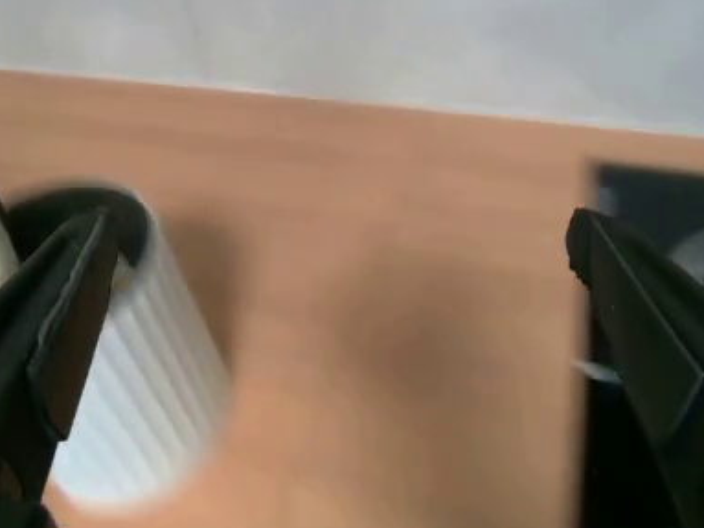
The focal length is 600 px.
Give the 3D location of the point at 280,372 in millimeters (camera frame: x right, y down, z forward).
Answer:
(-62, 91, 510)

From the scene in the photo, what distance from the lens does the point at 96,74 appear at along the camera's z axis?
2.808 feet

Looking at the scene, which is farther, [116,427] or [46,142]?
[46,142]

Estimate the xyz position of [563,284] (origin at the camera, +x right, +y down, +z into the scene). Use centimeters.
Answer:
(18.7, 1.7, 55.3)

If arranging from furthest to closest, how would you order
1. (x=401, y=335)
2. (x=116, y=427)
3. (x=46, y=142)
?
(x=46, y=142) → (x=401, y=335) → (x=116, y=427)

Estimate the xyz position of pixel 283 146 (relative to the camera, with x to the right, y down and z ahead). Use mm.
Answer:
(-84, -143, 719)

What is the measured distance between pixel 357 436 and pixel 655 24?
1.621 feet

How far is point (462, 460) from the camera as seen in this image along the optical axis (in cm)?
45.3

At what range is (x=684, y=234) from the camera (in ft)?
1.907

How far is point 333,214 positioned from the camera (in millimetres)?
634

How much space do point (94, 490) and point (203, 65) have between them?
0.573 m

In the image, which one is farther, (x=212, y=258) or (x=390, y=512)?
(x=212, y=258)

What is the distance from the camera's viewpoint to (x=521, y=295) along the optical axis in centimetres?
54.8

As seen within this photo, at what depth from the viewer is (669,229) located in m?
0.586

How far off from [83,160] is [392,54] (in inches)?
16.00

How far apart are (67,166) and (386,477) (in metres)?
0.551

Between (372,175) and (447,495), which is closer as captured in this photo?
(447,495)

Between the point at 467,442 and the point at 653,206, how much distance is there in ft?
1.038

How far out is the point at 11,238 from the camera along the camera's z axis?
0.359 meters

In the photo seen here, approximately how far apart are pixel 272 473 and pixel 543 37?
51.4 centimetres

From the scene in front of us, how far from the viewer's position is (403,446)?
462 millimetres

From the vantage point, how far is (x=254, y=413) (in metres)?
0.486

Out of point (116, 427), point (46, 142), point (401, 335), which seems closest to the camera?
point (116, 427)
